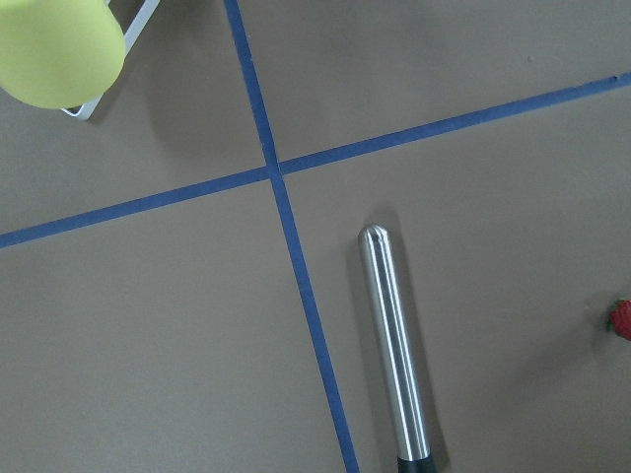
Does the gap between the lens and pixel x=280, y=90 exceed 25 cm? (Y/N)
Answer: Y
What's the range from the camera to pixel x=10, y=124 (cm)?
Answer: Somewhere near 34.6 cm.
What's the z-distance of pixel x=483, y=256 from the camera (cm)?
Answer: 34.9 cm, roughly.
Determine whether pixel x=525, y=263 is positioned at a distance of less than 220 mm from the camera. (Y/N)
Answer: N
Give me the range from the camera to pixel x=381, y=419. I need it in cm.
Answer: Estimated at 35.6 cm.
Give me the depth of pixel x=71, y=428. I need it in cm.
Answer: 35.7 cm, roughly.
